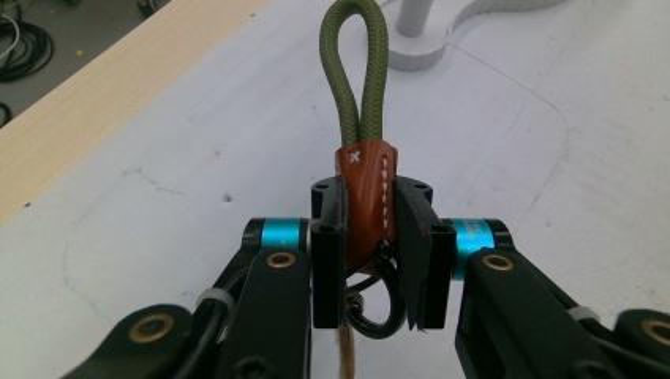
Of point (x=81, y=22) and point (x=575, y=146), the one farther from the camera is point (x=81, y=22).
Of point (x=413, y=308) and point (x=253, y=21), the one farther from the camera is point (x=253, y=21).
Of point (x=558, y=71) and point (x=326, y=313), the one farther from the camera is point (x=558, y=71).
